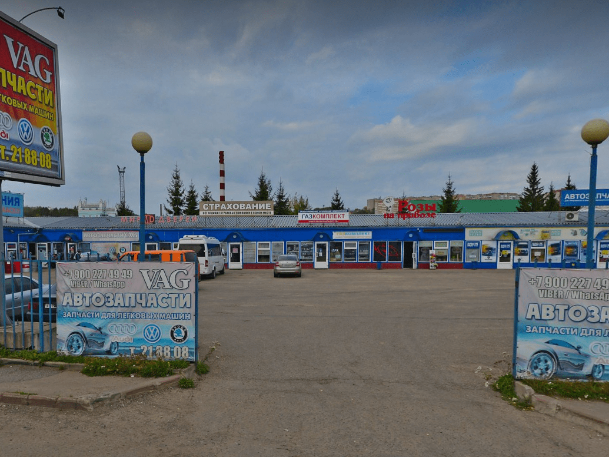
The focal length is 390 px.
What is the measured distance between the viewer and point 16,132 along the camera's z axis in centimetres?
707

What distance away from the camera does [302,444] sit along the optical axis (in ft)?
14.1

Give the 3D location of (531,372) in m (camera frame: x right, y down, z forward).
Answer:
(3.37, 2.16, 6.16)

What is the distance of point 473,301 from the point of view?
14788 millimetres

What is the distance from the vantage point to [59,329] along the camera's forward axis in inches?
251

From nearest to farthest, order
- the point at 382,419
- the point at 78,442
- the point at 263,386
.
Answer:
the point at 78,442 < the point at 382,419 < the point at 263,386

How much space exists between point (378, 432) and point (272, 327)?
216 inches

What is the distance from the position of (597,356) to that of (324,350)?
4.32 meters

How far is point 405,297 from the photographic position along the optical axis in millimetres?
15487

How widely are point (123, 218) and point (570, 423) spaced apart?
32.7 m

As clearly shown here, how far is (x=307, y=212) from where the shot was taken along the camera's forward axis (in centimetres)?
3087

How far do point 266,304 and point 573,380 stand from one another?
901cm

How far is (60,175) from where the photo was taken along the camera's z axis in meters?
8.08

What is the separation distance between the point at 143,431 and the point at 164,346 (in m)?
2.05

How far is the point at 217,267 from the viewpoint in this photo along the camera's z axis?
24.0 meters

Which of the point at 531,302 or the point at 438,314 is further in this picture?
the point at 438,314

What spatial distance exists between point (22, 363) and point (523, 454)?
7333 mm

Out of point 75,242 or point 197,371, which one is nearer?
point 197,371

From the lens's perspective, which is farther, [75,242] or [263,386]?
[75,242]

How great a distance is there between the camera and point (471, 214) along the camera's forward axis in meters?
35.1

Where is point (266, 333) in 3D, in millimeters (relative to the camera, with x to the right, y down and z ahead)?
(-925, 2516, 9179)

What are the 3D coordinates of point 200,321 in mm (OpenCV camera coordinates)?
(-2867, 2554, 10365)

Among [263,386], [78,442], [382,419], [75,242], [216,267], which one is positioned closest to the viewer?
[78,442]
